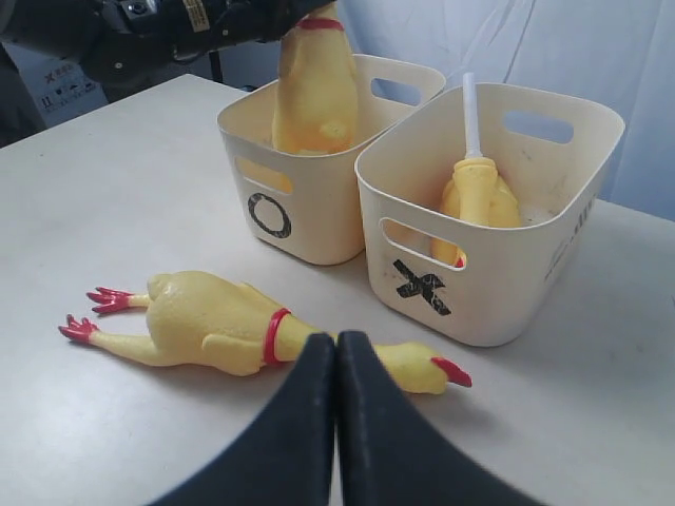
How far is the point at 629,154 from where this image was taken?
69.7cm

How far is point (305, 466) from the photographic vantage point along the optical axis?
67 millimetres

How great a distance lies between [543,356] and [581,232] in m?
0.150

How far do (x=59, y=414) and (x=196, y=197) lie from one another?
0.322 metres

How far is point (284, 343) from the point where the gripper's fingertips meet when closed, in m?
0.291

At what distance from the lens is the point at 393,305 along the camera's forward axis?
1.604ft

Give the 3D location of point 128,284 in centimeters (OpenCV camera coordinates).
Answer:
(-22.2, 5.7, 55.8)

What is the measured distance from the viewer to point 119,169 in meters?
0.764

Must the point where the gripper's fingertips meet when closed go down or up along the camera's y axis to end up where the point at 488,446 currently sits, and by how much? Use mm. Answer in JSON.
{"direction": "down", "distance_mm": 126}

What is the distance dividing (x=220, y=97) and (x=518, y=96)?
0.573m

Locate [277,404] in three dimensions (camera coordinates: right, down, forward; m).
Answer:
(-0.009, 0.028, 0.085)

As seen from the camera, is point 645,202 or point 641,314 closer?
point 641,314

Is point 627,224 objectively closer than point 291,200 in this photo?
No

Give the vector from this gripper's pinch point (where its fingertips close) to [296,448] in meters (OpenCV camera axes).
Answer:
(-0.005, -0.002, -0.048)

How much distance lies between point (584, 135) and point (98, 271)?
1.747ft

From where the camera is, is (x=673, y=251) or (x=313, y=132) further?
(x=673, y=251)

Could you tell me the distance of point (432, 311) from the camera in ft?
1.489

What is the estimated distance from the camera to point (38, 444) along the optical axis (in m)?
0.414

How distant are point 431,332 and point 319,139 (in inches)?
8.30

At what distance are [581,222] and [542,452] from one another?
214 millimetres

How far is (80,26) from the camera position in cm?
36.3

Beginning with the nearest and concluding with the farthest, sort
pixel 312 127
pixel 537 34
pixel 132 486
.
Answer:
pixel 132 486 → pixel 312 127 → pixel 537 34

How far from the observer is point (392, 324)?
48.5 centimetres

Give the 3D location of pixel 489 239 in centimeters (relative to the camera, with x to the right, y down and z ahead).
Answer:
(10.8, 0.6, 36.7)

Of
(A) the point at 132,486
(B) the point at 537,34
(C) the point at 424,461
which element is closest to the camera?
(C) the point at 424,461

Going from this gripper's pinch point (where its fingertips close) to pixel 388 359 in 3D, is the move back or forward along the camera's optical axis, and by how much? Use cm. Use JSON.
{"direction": "forward", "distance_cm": 27.6}

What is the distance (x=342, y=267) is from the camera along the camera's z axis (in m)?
0.554
